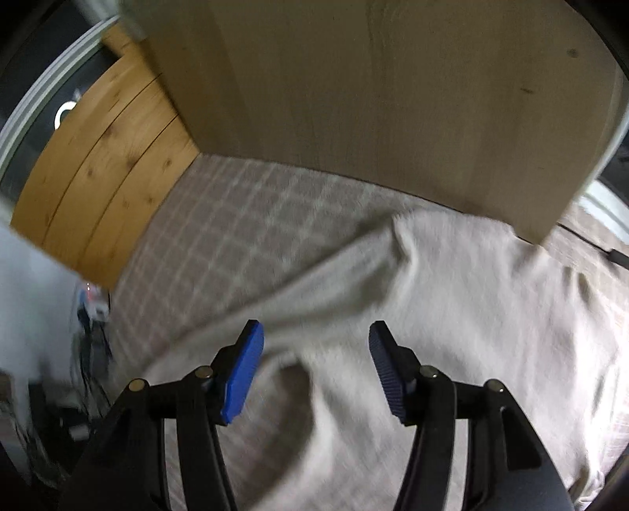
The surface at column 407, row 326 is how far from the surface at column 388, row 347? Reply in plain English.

The distance separating the surface at column 388, row 347 and the surface at column 407, row 326 is roughly 4.5 in.

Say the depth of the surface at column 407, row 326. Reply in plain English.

The depth at the surface at column 407, row 326 is 7.6 in.

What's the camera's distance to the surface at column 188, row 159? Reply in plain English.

From the viewpoint of this photo, the surface at column 188, row 159 is 14.1 in away.

